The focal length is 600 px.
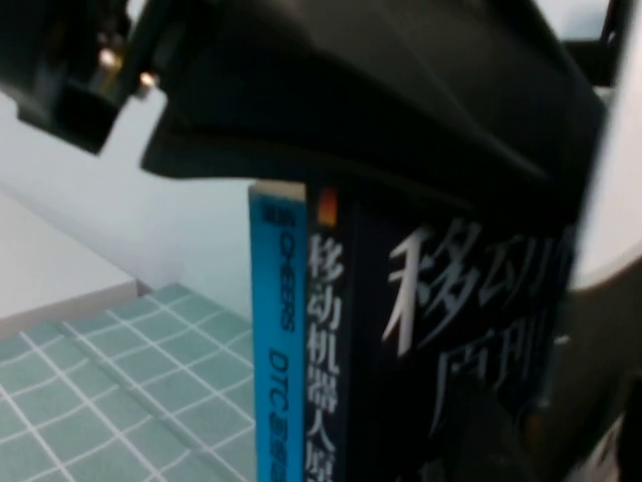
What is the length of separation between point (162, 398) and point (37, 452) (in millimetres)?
101

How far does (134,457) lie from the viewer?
1.468ft

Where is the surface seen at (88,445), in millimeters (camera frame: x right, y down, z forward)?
(-168, 148, 458)

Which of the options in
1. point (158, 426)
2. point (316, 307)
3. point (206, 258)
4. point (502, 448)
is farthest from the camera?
point (206, 258)

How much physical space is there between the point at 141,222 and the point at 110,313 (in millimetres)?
116

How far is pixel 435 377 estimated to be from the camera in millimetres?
142

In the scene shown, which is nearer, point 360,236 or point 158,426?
point 360,236

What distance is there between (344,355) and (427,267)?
0.026 meters

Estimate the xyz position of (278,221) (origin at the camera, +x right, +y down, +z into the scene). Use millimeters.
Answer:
(-8, -6, 133)

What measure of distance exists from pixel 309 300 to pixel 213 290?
0.542 m

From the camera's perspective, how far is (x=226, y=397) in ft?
1.696

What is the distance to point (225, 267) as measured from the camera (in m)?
0.628

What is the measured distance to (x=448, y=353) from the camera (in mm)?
143

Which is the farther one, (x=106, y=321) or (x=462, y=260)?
(x=106, y=321)

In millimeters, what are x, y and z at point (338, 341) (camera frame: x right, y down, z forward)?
(5, 19, 122)

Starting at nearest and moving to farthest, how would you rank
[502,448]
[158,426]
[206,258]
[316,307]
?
[502,448] → [316,307] → [158,426] → [206,258]

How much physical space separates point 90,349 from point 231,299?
144mm

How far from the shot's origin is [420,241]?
123mm

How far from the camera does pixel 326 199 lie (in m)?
0.113

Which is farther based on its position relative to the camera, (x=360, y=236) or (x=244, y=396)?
(x=244, y=396)

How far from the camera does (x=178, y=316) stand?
0.640m

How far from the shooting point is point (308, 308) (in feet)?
0.414

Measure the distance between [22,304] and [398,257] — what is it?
23.88 inches
